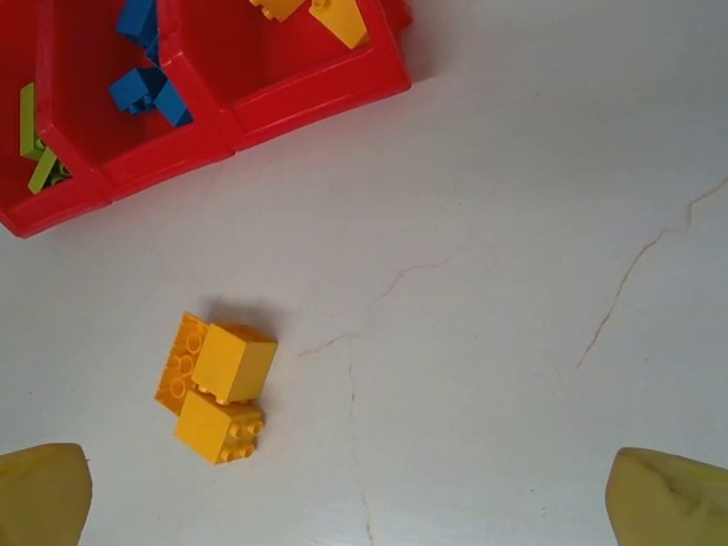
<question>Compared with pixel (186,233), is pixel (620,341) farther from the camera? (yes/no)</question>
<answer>no</answer>
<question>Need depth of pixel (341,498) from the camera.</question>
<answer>29.7cm or so.</answer>
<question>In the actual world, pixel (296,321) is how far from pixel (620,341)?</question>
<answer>That's roughly 17.9cm.</answer>
